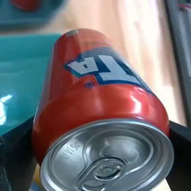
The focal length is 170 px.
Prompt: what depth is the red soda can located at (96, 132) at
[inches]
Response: 2.5 in

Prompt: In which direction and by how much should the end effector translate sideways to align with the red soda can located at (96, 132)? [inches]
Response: 0.2 in to the left

